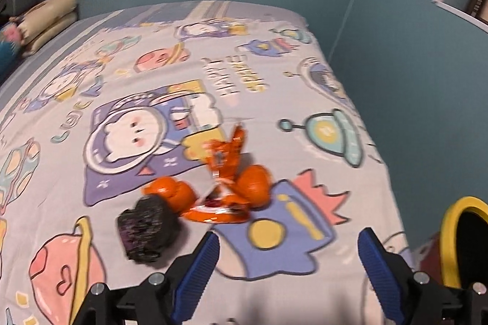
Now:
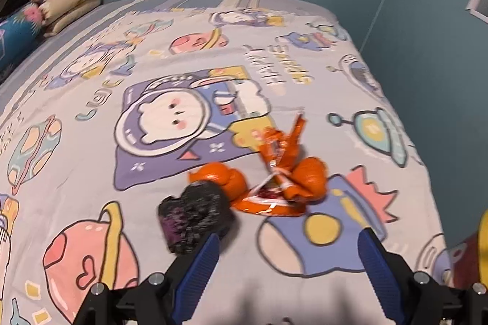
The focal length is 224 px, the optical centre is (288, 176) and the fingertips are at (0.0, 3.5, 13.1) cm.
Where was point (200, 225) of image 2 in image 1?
[145, 234]
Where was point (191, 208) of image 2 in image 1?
[140, 219]
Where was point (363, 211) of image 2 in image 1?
[310, 214]
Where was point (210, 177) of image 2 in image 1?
[160, 190]
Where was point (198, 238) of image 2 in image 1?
[146, 245]
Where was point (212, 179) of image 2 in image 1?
[160, 192]
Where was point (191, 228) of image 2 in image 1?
[141, 237]
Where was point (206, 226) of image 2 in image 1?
[151, 234]
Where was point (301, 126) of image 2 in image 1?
[242, 136]
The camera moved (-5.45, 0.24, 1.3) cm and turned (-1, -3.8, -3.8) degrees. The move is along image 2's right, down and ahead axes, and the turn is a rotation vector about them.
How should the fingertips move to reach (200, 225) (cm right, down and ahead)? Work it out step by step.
In image 1: (145, 234)
Lens distortion: too large to triangulate
Depth ≈ 18.4 cm
Right of the camera ≈ -7.8 cm
Down from the camera ≈ 4.4 cm
Offset = (right, down, depth) − fingertips = (-7.8, 4.4, 18.4) − (0.0, 3.5, 13.1) = (-7.8, 0.9, 5.3) cm
If I closed now, would that point be between the fingertips? no
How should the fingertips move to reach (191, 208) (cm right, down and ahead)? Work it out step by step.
In image 1: (140, 219)
Lens distortion: too large to triangulate
Depth ≈ 19.1 cm
Right of the camera ≈ -8.9 cm
Down from the camera ≈ 3.0 cm
Offset = (right, down, depth) − fingertips = (-8.9, 3.0, 19.1) − (0.0, 3.5, 13.1) = (-8.9, -0.5, 6.0) cm
If I closed now, would that point be between the fingertips? no
